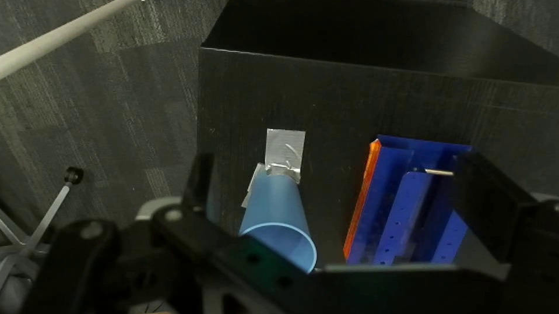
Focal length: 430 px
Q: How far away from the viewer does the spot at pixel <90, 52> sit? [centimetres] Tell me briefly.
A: Around 148 centimeters.
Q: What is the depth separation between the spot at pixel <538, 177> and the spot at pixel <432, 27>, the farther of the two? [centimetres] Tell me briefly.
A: About 13 centimeters.
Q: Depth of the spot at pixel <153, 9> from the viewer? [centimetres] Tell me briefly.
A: Approximately 139 centimeters.
